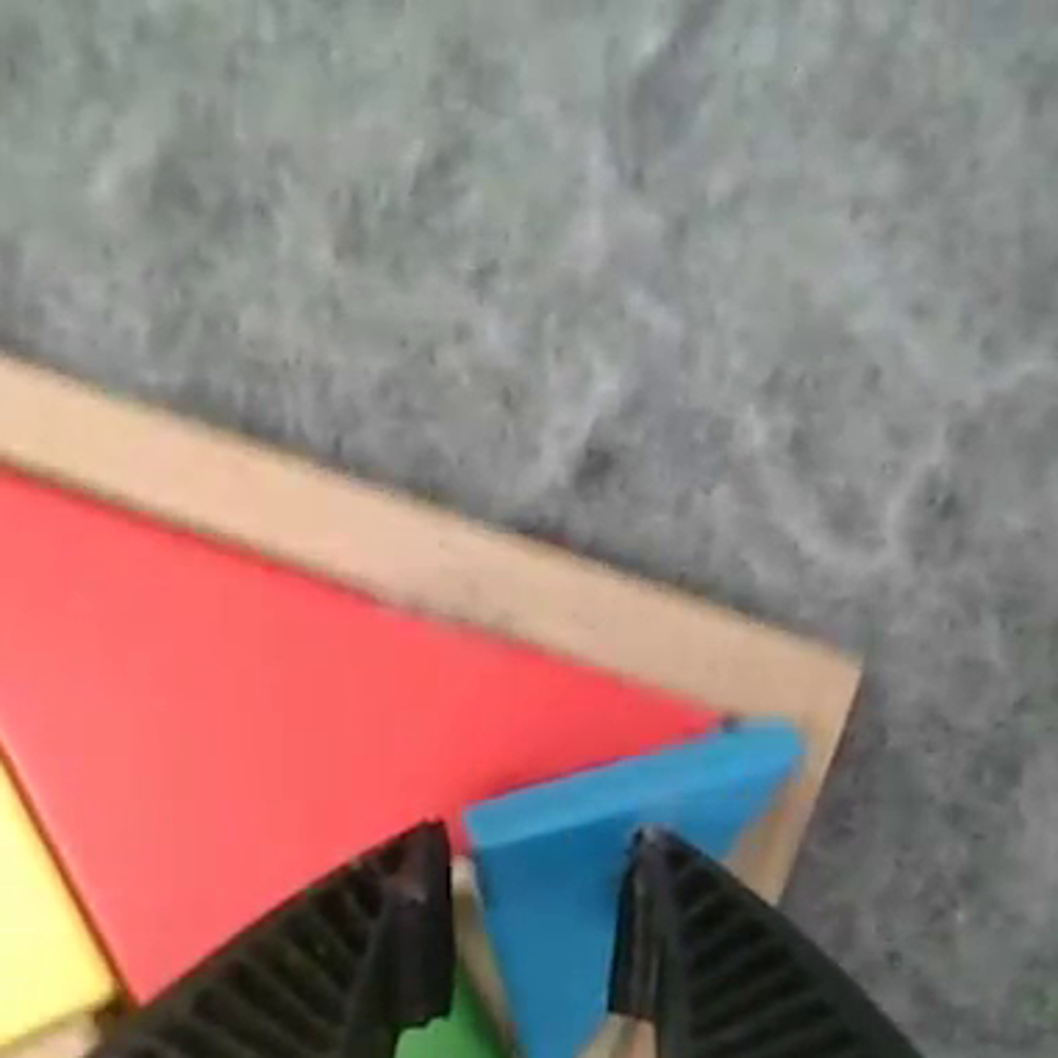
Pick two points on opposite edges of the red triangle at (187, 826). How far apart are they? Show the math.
Actual span ≈ 4.7 cm
Edge pixels: (131, 990), (276, 567)
Span in pixels = √((276 − 131)² + (990 − 567)²) = 447 px
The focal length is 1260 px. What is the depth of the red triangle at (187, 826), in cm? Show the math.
Distance = focal length × actual span / span in pixels = 1260 × 4.7 / 447 = 13.2 cm
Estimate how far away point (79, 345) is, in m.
0.141
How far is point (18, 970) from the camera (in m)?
0.133
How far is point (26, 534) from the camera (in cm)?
13.1
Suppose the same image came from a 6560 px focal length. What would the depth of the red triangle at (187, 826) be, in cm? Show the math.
Distance = focal length × actual span / span in pixels = 6560 × 4.7 / 447 = 69.0 cm
